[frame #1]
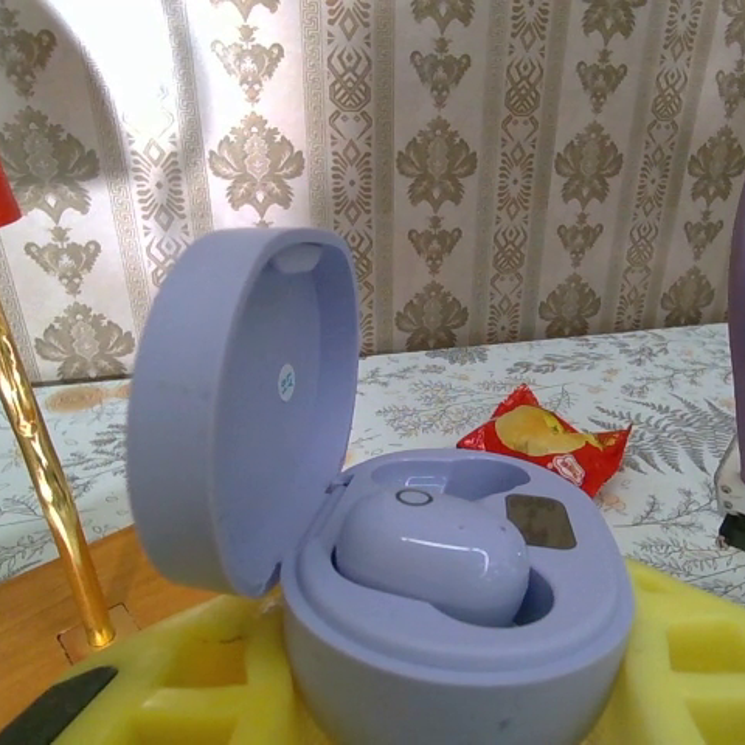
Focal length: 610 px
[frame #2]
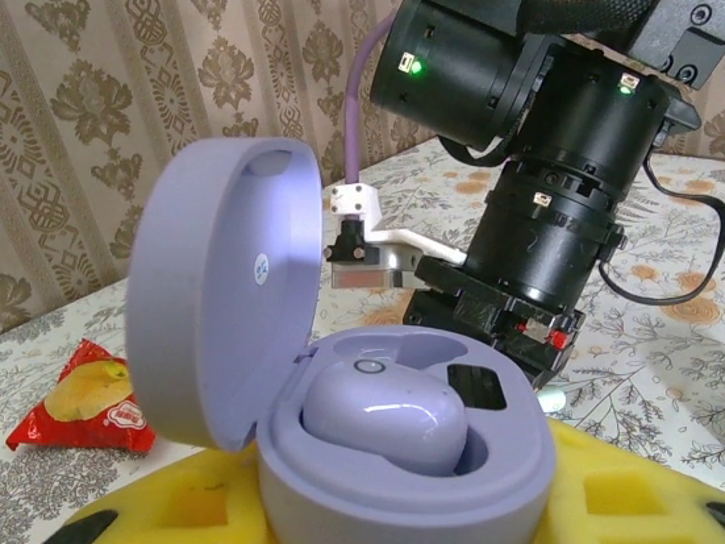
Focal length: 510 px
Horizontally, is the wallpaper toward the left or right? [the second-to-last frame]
right
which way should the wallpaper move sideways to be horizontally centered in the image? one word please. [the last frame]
right
